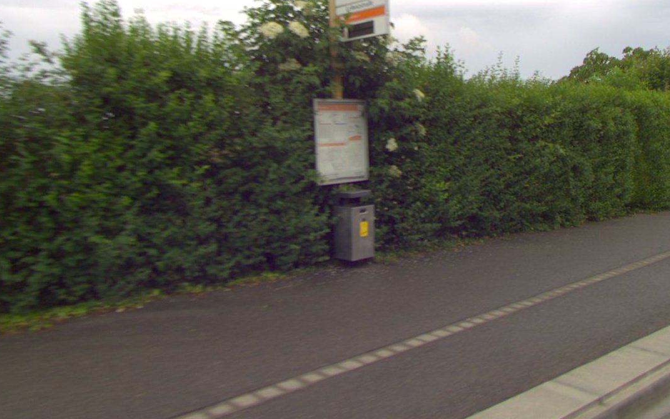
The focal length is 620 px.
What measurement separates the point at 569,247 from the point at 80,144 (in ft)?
19.9

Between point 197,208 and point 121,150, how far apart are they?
89 cm

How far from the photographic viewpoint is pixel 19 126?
4.73 meters

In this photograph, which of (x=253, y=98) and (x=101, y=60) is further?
(x=253, y=98)

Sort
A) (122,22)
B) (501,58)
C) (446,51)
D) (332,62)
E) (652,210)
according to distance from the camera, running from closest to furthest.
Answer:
(122,22) → (332,62) → (446,51) → (501,58) → (652,210)

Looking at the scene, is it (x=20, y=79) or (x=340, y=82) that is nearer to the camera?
(x=20, y=79)

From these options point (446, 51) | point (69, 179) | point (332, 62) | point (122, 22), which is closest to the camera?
point (69, 179)

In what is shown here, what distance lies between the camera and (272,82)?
22.1 ft

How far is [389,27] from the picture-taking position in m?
6.48

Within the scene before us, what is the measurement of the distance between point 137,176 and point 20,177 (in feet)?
2.84

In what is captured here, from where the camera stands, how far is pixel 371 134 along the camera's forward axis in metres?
7.37

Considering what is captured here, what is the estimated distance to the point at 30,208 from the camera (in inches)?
188

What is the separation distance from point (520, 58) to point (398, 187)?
4203mm

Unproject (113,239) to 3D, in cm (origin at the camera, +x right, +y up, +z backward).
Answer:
(-180, -23, -504)

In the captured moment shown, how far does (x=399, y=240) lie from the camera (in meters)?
7.80

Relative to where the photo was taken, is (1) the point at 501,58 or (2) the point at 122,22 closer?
(2) the point at 122,22

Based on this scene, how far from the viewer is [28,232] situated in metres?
4.70

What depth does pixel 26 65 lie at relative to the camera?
4.81 m

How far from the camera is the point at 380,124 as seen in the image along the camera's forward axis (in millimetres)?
7226

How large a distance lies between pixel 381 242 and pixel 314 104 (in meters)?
1.86

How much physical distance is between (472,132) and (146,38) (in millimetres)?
4487

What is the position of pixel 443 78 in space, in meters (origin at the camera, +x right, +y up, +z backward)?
(1.36, 1.58, -7.69)

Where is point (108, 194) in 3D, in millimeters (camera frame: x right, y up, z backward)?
(-1834, 114, -5012)
